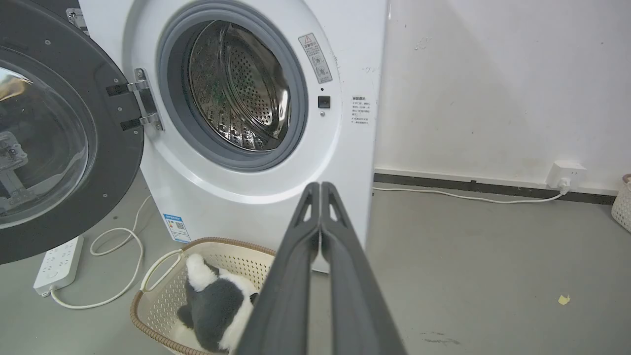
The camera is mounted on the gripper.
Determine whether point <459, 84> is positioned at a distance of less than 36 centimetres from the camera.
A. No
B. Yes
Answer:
A. No
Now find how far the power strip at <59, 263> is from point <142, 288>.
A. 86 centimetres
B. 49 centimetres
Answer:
B. 49 centimetres
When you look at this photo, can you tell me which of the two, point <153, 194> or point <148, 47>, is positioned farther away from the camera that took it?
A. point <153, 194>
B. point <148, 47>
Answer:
A. point <153, 194>
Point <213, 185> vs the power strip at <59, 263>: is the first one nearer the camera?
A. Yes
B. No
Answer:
A. Yes
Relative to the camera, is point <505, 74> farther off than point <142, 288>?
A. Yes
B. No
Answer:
A. Yes
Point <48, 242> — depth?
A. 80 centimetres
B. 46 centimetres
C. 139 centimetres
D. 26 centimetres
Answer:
B. 46 centimetres
